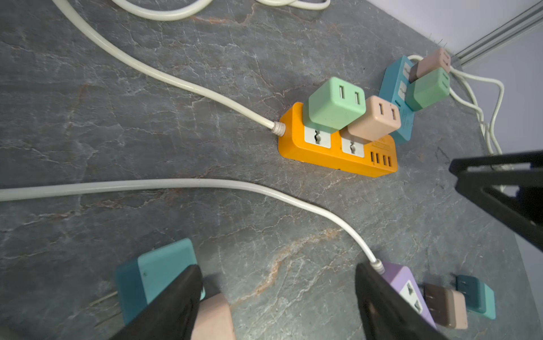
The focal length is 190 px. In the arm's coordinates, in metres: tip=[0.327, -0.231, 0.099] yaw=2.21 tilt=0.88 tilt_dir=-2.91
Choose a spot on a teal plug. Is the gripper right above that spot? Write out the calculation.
Teal plug: pixel (334, 105)
Going straight down, the gripper lands at: (230, 258)
Error right in the image ≈ 0.061 m
Error up in the image ≈ 0.113 m
Image right, in the arm's axes = (cos(yaw), sin(yaw)) = (cos(2.21), sin(2.21)) = (-0.597, 0.803)
Image up, in the arm's axes = (-sin(yaw), cos(yaw)) = (-0.803, -0.597)
Move = error right × image right + error up × image up = 0.061 × (-0.597, 0.803) + 0.113 × (-0.803, -0.597) = (-0.127, -0.018) m
New position = tip + move = (0.327, -0.231) + (-0.127, -0.018) = (0.200, -0.249) m
Distance to move = √((-0.127)² + (-0.018)²) = 0.128 m
Lined up (within 0.02 m)? 0.128 ≥ 0.02, so no
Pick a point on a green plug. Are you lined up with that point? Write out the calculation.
Green plug: pixel (428, 90)
Going straight down, the gripper lands at: (230, 258)
Error right in the image ≈ 0.244 m
Error up in the image ≈ 0.195 m
Image right, in the arm's axes = (cos(yaw), sin(yaw)) = (cos(2.21), sin(2.21)) = (-0.597, 0.803)
Image up, in the arm's axes = (-sin(yaw), cos(yaw)) = (-0.803, -0.597)
Move = error right × image right + error up × image up = 0.244 × (-0.597, 0.803) + 0.195 × (-0.803, -0.597) = (-0.302, 0.080) m
New position = tip + move = (0.327, -0.231) + (-0.302, 0.080) = (0.025, -0.151) m
Distance to move = √((-0.302)² + 0.080²) = 0.312 m
Lined up (within 0.02 m)? 0.312 ≥ 0.02, so no
